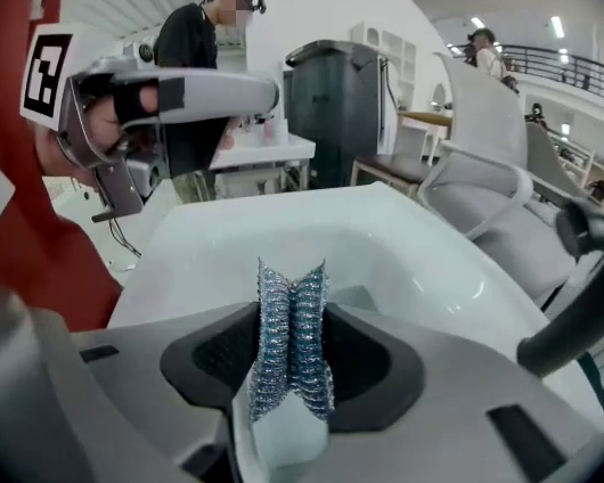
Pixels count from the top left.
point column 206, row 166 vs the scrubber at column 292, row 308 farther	point column 206, row 166
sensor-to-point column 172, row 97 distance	2.1 in
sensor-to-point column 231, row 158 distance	21.2 in
